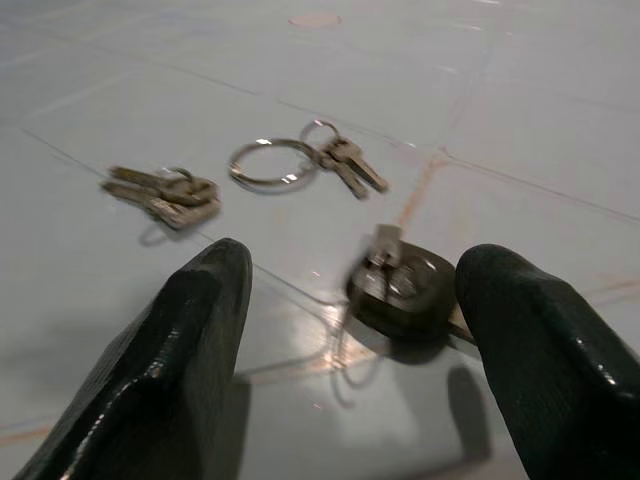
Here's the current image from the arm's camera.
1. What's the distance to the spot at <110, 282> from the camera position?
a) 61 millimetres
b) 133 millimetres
b
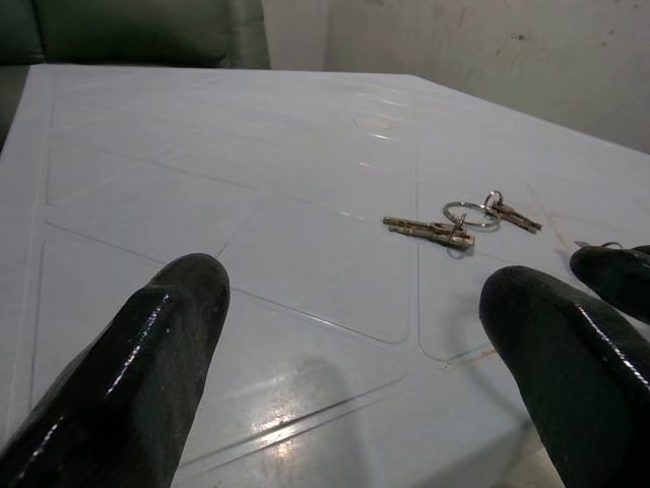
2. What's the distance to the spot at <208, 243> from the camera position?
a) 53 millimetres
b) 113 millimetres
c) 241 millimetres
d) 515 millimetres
c
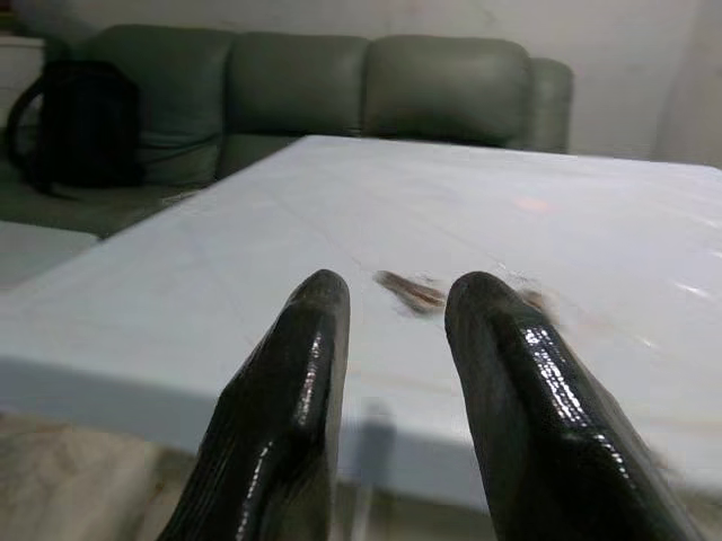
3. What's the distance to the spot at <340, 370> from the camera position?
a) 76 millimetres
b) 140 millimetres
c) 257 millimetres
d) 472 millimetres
a
